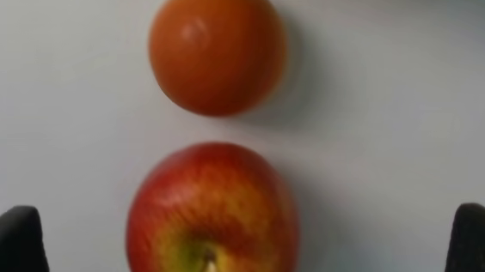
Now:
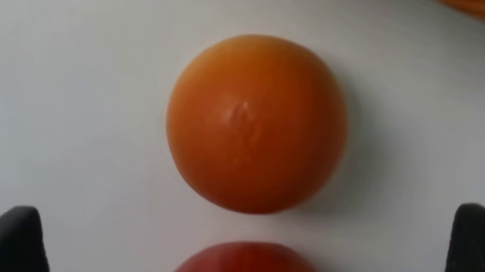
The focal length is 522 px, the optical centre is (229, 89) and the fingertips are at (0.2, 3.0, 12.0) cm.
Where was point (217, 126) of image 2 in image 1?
[183, 45]
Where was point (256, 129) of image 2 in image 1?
[210, 45]
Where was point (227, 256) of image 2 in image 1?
[191, 149]
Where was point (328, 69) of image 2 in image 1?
[273, 5]
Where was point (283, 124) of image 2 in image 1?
[230, 41]
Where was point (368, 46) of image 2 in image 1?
out of view
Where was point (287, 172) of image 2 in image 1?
[234, 76]
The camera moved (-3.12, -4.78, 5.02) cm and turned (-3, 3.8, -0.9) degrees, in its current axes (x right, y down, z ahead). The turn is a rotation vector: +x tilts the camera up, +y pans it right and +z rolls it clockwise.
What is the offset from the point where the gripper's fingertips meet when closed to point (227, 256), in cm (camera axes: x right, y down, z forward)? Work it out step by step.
Match in image 1: (191, 149)
Lens distortion: small
With the camera's turn undone = (191, 149) rotated by (3, -3.8, 0.9) degrees = (155, 121)
Parallax in y = 121 - 256 = -135 px
Pixels from centre = 121 - 89 = 32 px
Depth = (focal length · move down - pixels from centre · move ahead) / parallax = (522 · (-4.78) - 32 · 5.02) / (-135) = (-2495.16 - 160.64) / (-135) = -2655.8 / (-135) = 19.7 cm
Right of the camera = (x - centre x) · depth / focal length = (227 - 229) · 19.7 / 522 = -0.1 cm
Down from the camera = (y - centre y) · depth / focal length = (256 - 89) · 19.7 / 522 = 6.3 cm
Offset = (right, down, depth) - fingertips = (-0.1, 6.3, 19.7) - (0.2, 3.0, 12.0) = (-0.3, 3.3, 7.7) cm
Between the fingers? no
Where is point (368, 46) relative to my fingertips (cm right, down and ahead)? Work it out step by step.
Match in image 1: out of view, so can't triangulate
Depth by eye ≈ 21.2 cm
Right of the camera = (x - centre x) · depth / focal length = (368 - 229) · 21.2 / 522 = 5.6 cm
Down from the camera = (y - centre y) · depth / focal length = (46 - 89) · 21.2 / 522 = -1.7 cm
Offset = (right, down, depth) - fingertips = (5.6, -1.7, 21.2) - (0.2, 3.0, 12.0) = (5.4, -4.7, 9.2) cm
Between the fingers? no
